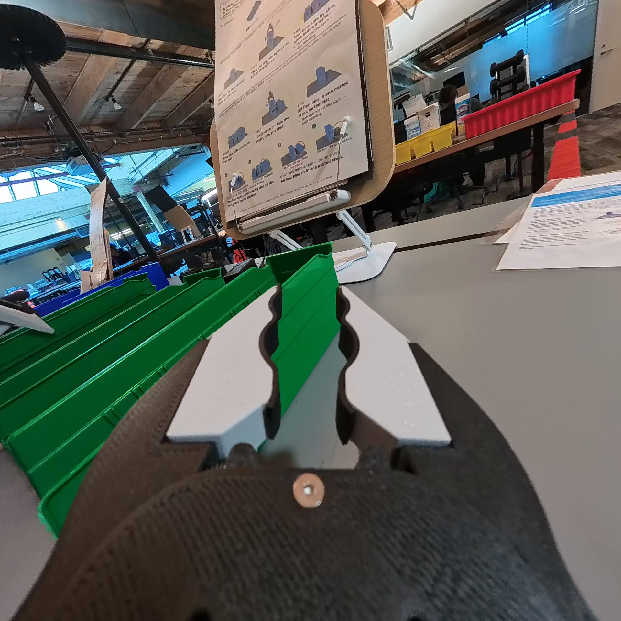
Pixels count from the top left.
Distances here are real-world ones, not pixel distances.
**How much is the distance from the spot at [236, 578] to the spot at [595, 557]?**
15.7 cm

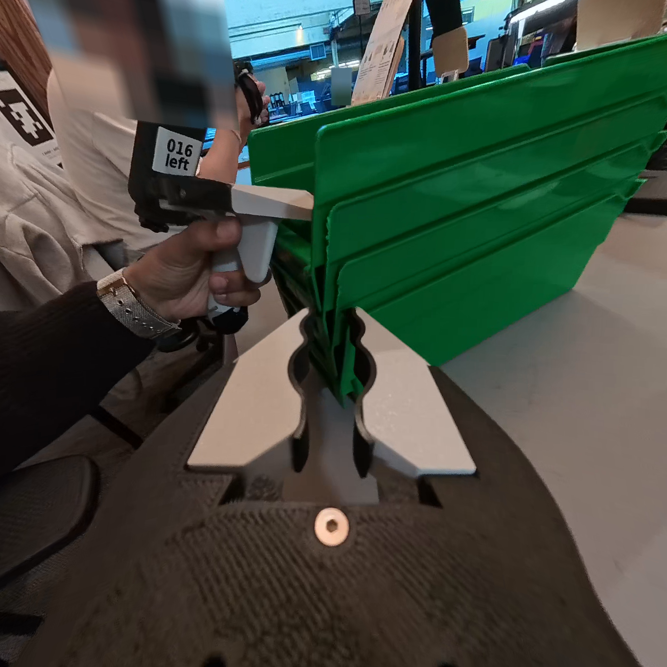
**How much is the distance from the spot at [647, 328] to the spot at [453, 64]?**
270.6 cm

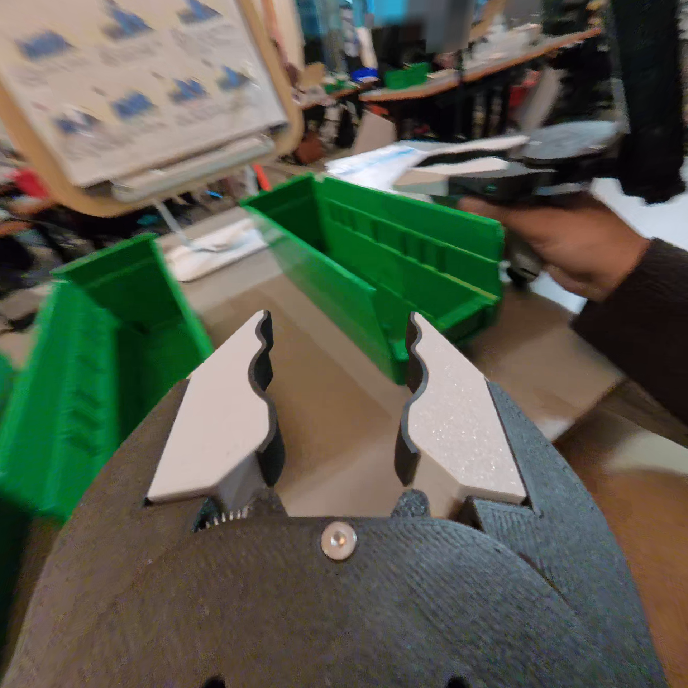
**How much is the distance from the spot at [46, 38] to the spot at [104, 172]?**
13.6 cm

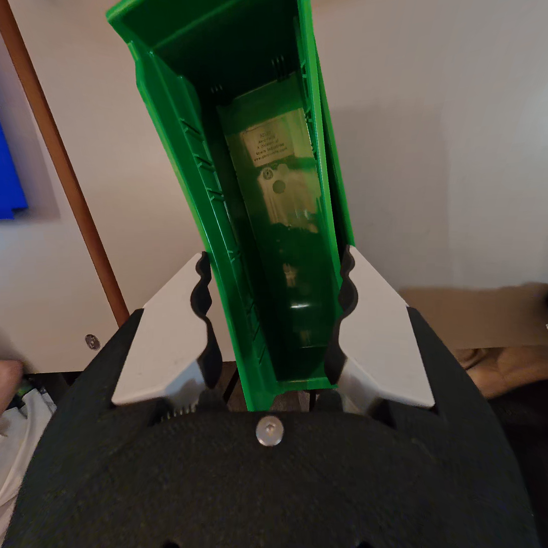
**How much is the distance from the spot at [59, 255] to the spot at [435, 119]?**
59.5 cm

